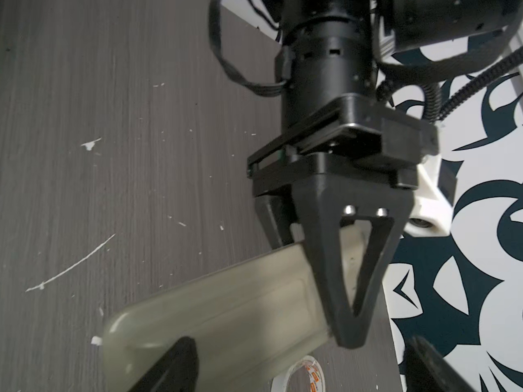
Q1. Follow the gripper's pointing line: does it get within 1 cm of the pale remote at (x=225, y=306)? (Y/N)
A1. N.

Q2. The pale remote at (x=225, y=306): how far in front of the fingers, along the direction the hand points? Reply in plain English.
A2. The forward distance from the fingertips along the approach axis to the pale remote at (x=225, y=306) is 1.7 cm.

